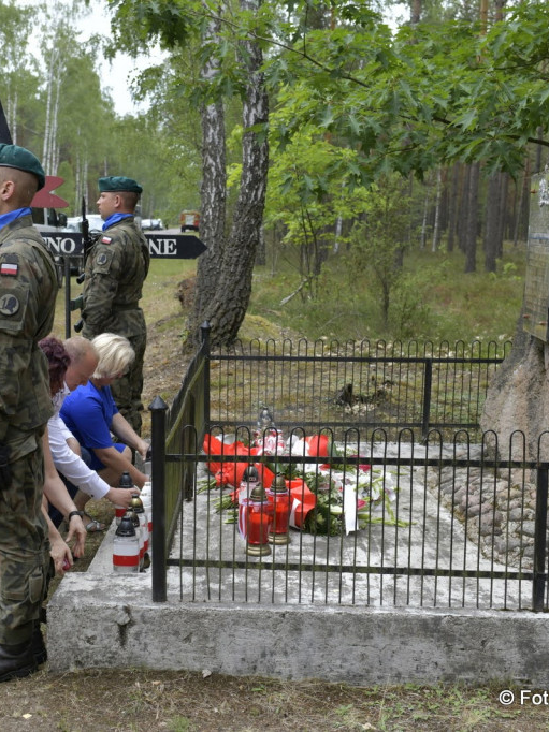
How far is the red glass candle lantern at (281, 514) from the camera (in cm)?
442.8
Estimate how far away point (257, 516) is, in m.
4.271
